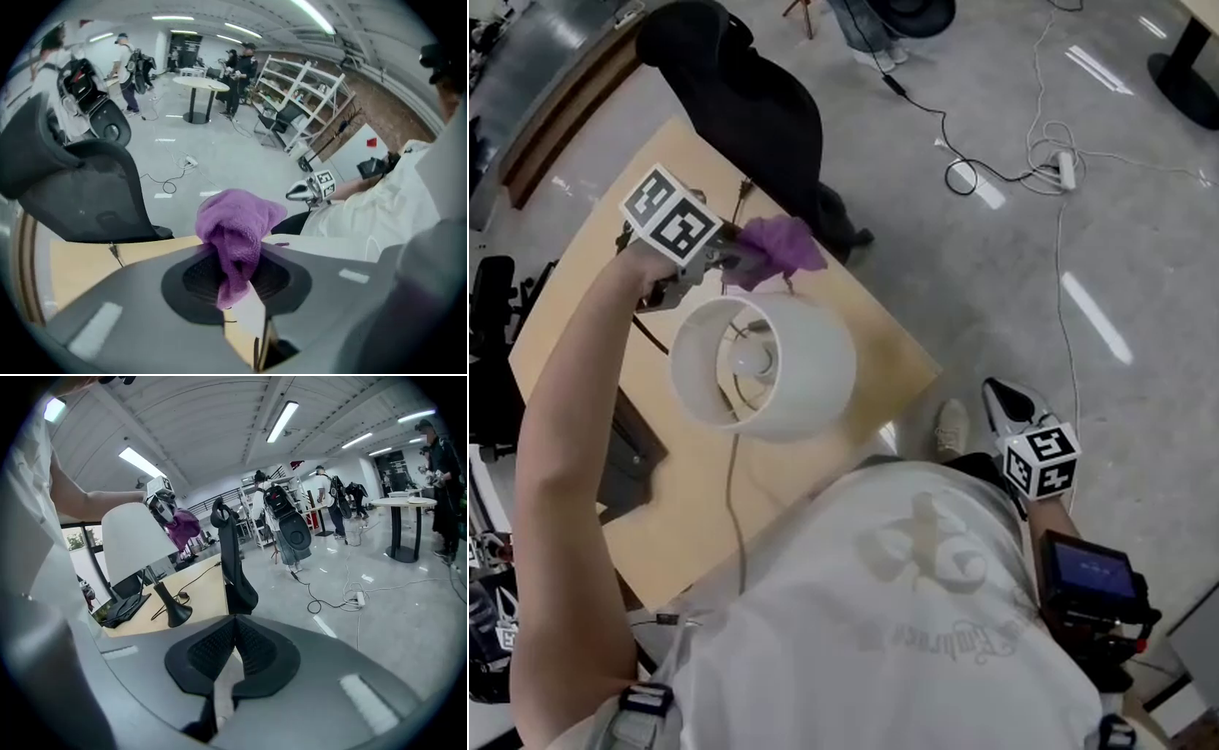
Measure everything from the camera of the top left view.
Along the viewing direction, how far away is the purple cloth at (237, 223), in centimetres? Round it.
about 9 centimetres

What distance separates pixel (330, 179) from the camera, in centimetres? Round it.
about 33 centimetres

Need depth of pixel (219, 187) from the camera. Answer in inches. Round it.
about 53 inches

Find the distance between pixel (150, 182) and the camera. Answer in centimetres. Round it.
about 108 centimetres

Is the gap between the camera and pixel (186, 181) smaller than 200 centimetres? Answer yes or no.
yes

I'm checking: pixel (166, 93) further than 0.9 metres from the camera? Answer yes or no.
yes

